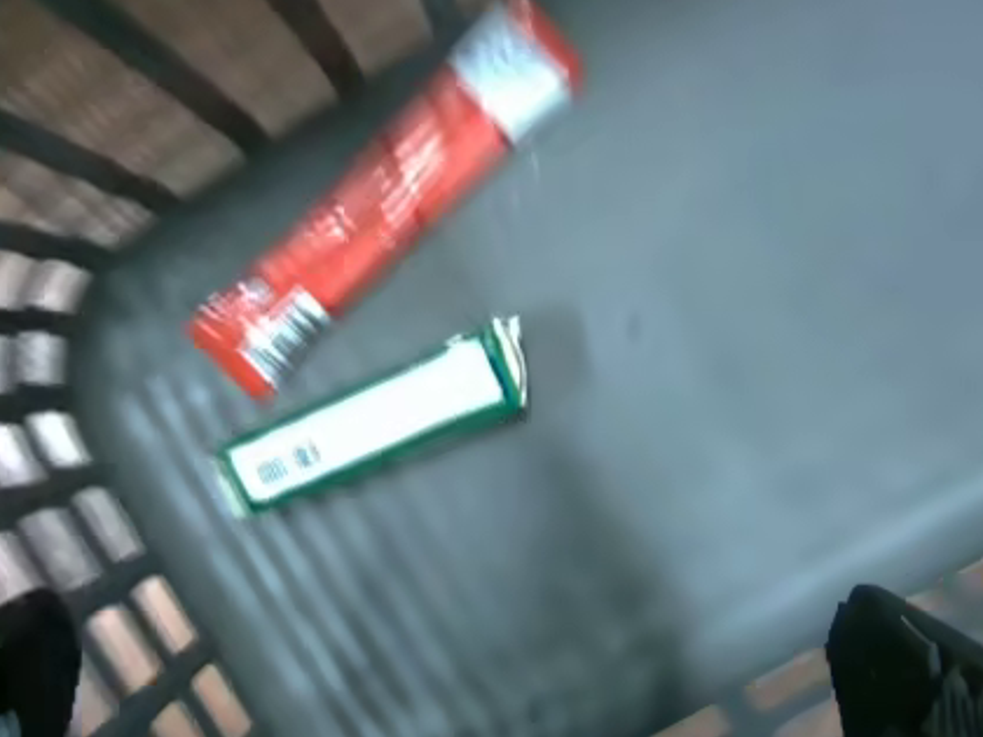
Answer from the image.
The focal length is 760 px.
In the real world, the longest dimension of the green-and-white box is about 0.098 m.
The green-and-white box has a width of 0.025 m.
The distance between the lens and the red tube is 0.245 m.
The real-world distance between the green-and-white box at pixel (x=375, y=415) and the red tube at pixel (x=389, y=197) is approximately 0.071 m.
